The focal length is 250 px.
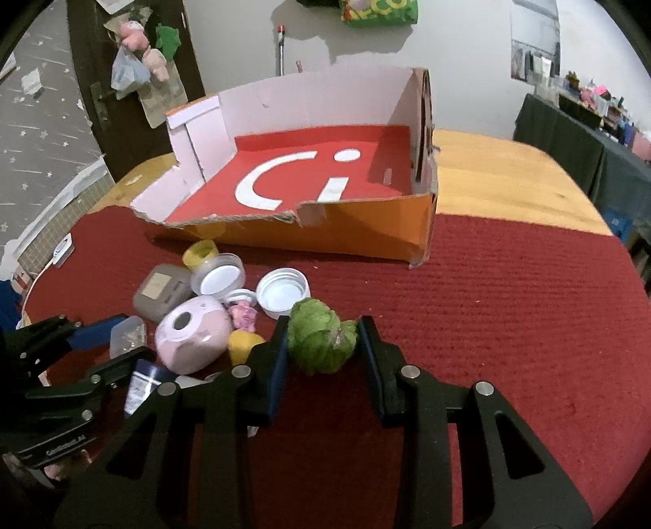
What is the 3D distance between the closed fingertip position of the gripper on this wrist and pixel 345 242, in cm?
5.6

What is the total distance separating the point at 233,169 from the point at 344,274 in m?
0.246

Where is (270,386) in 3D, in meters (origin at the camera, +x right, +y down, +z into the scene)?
(-0.017, 0.040, 0.072)

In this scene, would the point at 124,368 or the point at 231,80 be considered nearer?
the point at 124,368

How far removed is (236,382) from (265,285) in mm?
88

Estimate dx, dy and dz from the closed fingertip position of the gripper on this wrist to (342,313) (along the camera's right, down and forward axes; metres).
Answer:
(0.010, -0.005, 0.015)

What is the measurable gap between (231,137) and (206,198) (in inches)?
5.42

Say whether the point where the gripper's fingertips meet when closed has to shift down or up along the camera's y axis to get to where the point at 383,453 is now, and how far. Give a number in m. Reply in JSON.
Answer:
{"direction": "down", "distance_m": 0.052}

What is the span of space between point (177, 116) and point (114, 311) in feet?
0.756

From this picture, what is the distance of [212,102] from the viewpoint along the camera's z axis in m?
0.283

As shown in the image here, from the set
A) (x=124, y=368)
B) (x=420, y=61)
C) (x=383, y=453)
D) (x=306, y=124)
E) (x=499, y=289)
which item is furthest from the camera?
(x=420, y=61)

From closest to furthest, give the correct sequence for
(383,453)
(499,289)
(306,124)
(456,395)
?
1. (456,395)
2. (383,453)
3. (499,289)
4. (306,124)

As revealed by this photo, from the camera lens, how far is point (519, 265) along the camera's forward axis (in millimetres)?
145

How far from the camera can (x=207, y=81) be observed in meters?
1.182

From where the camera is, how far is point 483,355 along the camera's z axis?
0.359 feet

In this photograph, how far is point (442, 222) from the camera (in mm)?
188

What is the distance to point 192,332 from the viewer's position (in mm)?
118

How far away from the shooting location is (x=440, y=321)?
0.427ft

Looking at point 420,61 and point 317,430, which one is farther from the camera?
point 420,61

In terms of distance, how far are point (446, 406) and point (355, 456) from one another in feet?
0.187

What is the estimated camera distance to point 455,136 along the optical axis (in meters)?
0.333

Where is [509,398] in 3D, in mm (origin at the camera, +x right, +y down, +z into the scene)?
(97, 72, 89)

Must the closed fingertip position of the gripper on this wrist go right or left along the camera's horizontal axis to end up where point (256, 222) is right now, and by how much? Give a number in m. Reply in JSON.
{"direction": "left", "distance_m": 0.041}

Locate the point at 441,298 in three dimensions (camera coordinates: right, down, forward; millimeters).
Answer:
(72, 24, 140)

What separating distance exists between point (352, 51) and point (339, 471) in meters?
1.366

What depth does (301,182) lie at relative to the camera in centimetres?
25.7

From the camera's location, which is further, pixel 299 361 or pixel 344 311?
pixel 344 311
